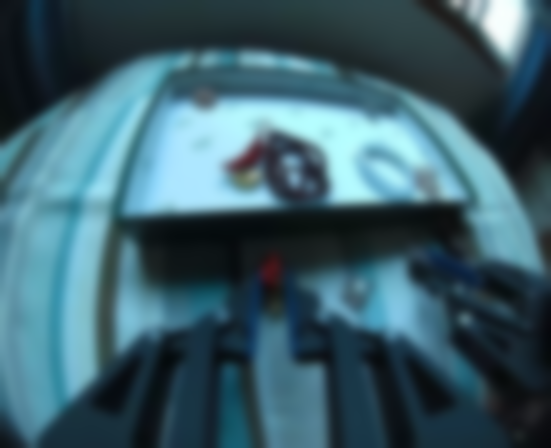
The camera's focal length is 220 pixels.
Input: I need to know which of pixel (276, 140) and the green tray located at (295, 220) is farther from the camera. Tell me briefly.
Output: Farther: pixel (276, 140)
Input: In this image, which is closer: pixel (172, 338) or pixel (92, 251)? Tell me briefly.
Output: I'd say pixel (172, 338).
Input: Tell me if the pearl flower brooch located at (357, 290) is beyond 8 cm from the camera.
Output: Yes
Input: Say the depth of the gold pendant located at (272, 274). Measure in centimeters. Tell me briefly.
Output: 12.3 cm from the camera.
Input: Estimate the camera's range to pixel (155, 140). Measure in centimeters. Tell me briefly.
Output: Pixel (155, 140) sits about 16.5 cm away.
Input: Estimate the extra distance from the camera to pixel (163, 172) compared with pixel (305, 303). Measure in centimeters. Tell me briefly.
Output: It's 6.7 cm farther away.
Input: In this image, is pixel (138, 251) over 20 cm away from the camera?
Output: No
